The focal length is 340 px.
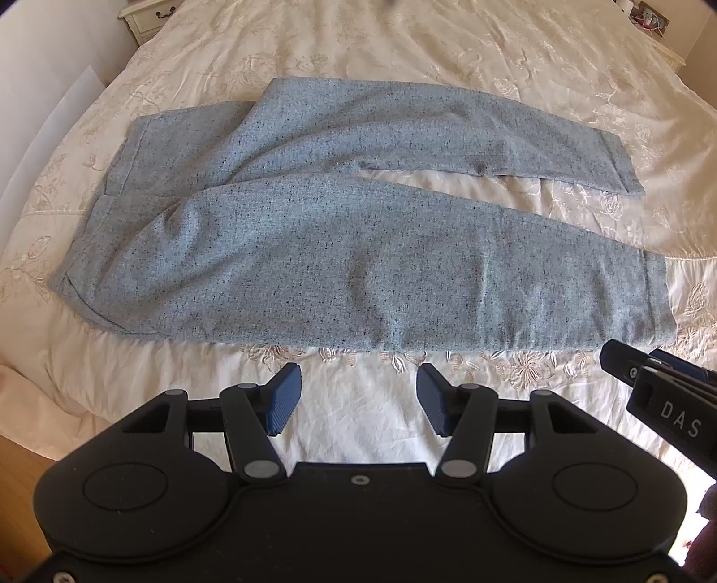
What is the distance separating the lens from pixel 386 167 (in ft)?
1.185

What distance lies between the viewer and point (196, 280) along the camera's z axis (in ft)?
1.045

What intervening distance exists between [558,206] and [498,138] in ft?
0.376

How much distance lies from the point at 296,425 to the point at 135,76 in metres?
0.711

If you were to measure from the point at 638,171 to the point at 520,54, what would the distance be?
1.016 ft

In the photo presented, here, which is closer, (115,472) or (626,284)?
(115,472)

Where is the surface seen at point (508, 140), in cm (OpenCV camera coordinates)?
(18.6, -19.4, 36.8)

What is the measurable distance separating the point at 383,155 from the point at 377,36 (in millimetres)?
322

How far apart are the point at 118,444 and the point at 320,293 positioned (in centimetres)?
26.6

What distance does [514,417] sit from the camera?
89 millimetres

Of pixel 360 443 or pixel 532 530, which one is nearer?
pixel 532 530

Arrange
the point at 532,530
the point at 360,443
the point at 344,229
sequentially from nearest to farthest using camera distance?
the point at 532,530 → the point at 360,443 → the point at 344,229

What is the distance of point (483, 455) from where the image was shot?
0.063m

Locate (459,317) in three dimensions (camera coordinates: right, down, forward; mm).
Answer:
(92, 25, 313)

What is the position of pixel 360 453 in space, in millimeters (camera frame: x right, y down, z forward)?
(-3, 143, 269)

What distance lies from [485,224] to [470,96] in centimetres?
21.7

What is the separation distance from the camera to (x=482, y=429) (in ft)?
0.244

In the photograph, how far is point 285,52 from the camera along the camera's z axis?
1.472ft

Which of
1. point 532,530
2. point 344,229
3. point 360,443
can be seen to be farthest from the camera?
point 344,229

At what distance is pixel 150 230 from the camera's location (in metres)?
0.303

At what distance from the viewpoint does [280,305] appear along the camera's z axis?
1.025ft

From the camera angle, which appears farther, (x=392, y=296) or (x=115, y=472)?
(x=392, y=296)

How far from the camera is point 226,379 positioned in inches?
11.27
